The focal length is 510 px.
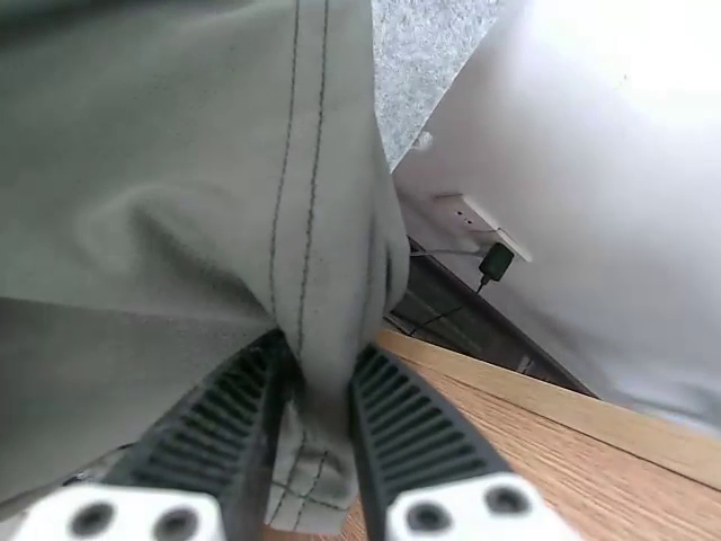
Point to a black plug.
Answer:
(496, 263)

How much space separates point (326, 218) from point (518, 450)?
0.236 meters

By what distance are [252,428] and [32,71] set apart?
0.441ft

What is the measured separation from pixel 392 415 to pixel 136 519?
0.049 meters

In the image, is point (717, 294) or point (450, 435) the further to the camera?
point (717, 294)

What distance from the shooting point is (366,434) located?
9.9cm

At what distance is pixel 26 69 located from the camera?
0.156m

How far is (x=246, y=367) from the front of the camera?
0.365 ft

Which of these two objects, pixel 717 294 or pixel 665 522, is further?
pixel 717 294

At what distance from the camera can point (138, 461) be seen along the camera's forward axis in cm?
8.3

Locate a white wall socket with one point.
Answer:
[479,215]

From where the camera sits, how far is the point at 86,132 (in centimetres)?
15.9

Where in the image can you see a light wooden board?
[586, 452]

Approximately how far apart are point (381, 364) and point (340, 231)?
33mm

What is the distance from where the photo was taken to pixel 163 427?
90mm

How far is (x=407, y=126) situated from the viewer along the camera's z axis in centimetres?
28.8

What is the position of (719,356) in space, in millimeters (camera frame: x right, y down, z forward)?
(456, 115, 639)

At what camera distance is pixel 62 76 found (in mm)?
159

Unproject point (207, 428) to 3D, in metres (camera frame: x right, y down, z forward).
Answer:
(-0.027, 0.030, 0.094)

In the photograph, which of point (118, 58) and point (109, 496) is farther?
point (118, 58)
